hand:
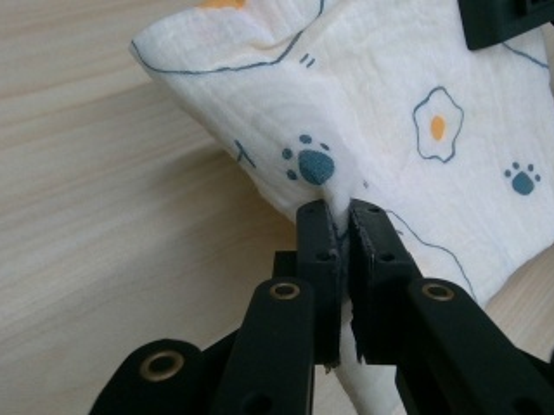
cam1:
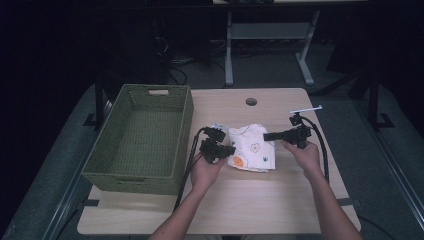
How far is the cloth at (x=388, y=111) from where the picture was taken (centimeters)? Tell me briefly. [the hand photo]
Looks like 14.2 centimetres.

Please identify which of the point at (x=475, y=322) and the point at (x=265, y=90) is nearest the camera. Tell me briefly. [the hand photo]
The closer one is the point at (x=475, y=322).

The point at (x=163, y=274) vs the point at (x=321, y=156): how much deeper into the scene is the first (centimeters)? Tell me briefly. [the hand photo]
I'd say 5.2 centimetres.

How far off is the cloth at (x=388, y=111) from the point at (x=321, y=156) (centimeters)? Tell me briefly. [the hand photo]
roughly 5.1 centimetres

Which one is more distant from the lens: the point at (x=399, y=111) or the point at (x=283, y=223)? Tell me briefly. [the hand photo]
My answer is the point at (x=283, y=223).

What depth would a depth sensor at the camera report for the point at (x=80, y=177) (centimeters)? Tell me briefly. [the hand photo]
Roughly 16.8 centimetres from the viewpoint.

